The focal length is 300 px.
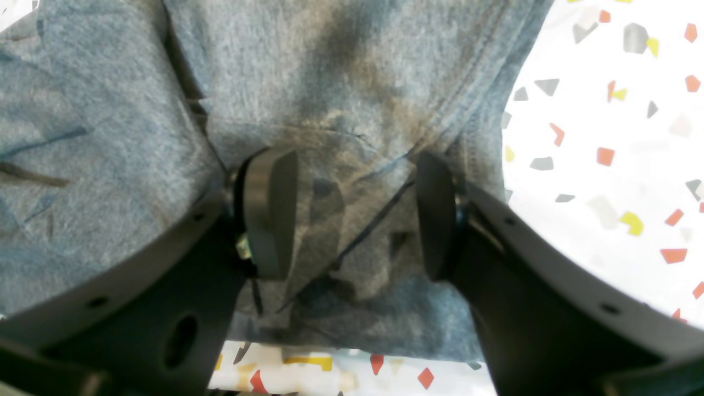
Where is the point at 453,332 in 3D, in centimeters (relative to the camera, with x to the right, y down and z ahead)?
(5.0, 6.7, 15.0)

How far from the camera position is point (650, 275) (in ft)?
0.48

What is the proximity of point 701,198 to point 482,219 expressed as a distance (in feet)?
0.47

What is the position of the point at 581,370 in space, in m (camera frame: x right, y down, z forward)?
(0.039, 0.029, 0.051)

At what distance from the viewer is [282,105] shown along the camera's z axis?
13.8 centimetres

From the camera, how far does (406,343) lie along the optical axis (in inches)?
6.17

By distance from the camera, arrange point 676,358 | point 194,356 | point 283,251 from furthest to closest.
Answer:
point 283,251
point 194,356
point 676,358

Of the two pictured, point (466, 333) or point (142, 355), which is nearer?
point (142, 355)

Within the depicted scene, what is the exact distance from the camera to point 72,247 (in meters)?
0.15

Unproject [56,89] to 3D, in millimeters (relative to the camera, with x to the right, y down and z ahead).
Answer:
(-143, -53, 144)

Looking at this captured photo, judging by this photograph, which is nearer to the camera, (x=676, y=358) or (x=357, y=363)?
(x=676, y=358)

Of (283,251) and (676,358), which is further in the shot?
(283,251)

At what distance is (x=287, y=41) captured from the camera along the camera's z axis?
0.14 metres

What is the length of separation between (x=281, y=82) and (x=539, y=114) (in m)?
0.12

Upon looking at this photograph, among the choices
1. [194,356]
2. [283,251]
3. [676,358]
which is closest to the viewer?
[676,358]

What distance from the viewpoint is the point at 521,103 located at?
14.6 centimetres

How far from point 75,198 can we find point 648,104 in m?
0.28

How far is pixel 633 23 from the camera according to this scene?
0.440 ft

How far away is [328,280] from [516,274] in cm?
10.2

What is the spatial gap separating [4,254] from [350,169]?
198mm

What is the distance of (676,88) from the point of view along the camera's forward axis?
0.13 metres

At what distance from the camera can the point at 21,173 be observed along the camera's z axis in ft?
0.53

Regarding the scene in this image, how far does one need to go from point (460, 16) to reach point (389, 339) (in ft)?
0.53
